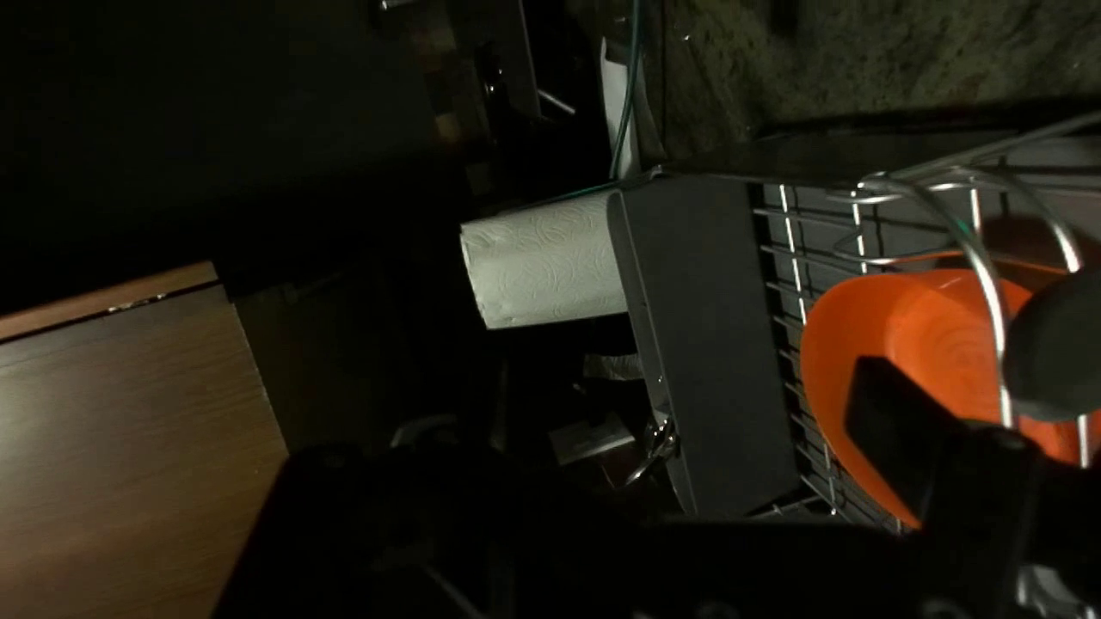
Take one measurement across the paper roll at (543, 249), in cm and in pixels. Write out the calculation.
Real size ≈ 13.2 cm
Edges: (537, 206), (554, 322)
Apparent size = √((554 - 537)² + (322 - 206)²) = 117 px
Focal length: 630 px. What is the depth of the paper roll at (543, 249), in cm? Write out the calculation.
Distance = focal length × real size / apparent size = 630 × 13.2 / 117 = 71.1 cm
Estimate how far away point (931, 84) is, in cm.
35.5
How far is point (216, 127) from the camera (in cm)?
159.9
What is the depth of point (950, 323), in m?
0.304
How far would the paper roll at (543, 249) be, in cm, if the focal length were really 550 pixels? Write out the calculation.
Distance = focal length × real size / apparent size = 550 × 13.2 / 117 = 62.1 cm
